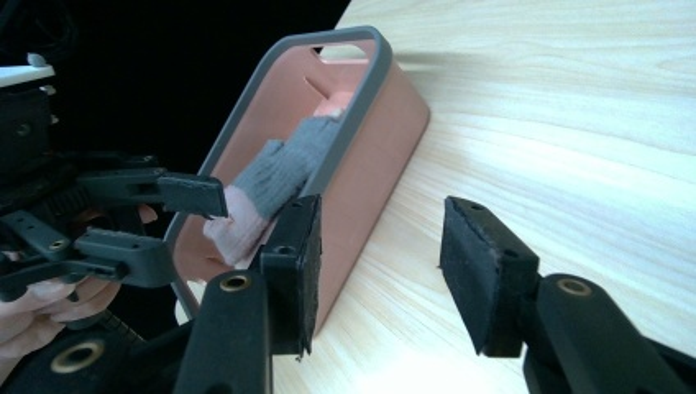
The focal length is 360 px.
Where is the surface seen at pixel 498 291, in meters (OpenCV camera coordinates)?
(0.030, 0.019, 0.072)

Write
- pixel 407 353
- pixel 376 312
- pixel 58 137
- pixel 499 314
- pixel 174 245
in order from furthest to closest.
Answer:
1. pixel 58 137
2. pixel 174 245
3. pixel 376 312
4. pixel 407 353
5. pixel 499 314

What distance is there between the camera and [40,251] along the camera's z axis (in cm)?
15.3

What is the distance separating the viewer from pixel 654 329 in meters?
0.170

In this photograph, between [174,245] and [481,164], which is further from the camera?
[174,245]

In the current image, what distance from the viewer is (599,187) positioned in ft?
0.683

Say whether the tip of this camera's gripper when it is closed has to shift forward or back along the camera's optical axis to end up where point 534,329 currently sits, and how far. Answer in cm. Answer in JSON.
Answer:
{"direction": "back", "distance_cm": 4.4}

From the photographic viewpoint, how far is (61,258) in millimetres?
152

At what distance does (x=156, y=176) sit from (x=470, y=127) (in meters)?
0.229

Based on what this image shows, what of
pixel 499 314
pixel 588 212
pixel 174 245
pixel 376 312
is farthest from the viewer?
pixel 174 245

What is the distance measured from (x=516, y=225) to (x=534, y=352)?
180mm

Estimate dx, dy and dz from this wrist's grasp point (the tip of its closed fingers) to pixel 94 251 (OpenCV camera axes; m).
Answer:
(-0.119, 0.017, 0.042)

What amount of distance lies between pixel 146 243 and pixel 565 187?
0.234 meters

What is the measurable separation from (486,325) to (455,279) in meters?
0.017

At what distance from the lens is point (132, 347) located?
0.191 feet

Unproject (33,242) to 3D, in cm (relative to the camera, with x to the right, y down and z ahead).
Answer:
(-13.8, 2.0, 15.6)

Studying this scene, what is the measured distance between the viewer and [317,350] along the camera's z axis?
0.299 metres

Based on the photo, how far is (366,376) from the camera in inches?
10.25

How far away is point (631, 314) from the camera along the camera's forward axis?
0.582 feet

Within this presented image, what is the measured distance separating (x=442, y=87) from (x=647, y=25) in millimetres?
143

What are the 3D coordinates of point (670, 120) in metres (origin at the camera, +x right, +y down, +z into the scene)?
(0.180, -0.043, 0.198)

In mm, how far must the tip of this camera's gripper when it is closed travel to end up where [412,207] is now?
185

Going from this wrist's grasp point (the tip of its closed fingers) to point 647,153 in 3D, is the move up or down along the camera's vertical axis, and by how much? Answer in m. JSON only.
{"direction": "up", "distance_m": 0.031}

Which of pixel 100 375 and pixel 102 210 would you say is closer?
pixel 100 375

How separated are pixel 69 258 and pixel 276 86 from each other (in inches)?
11.56

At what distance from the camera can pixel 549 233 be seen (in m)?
0.217

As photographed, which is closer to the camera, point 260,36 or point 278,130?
point 278,130
